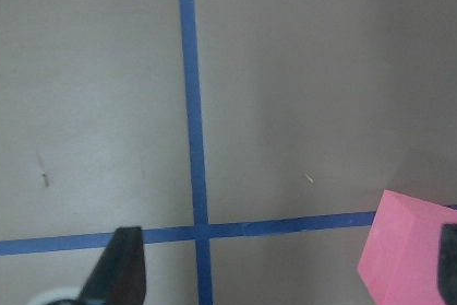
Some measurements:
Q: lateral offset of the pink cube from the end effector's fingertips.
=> About 6.8 cm right.
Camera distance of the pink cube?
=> Maybe 28.7 cm.
